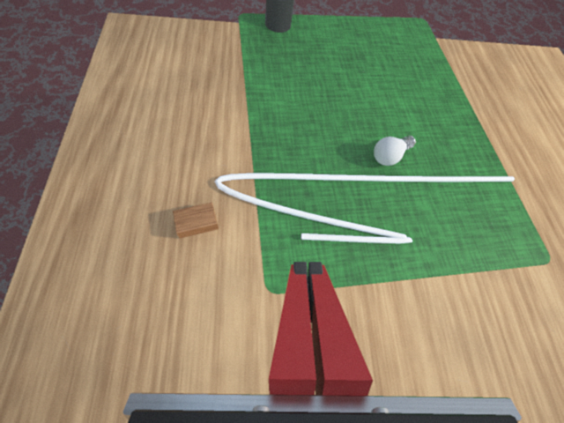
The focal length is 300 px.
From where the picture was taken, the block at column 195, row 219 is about 26.1cm away.
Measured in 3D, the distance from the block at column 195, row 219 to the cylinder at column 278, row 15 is 30.2cm.
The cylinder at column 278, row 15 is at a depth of 38.6cm.
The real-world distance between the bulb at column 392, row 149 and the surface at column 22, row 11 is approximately 203.5cm.
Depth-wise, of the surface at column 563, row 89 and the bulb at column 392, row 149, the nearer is the bulb at column 392, row 149.
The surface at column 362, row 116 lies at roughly 35.4cm from the camera.
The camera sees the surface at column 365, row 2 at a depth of 179.1cm.
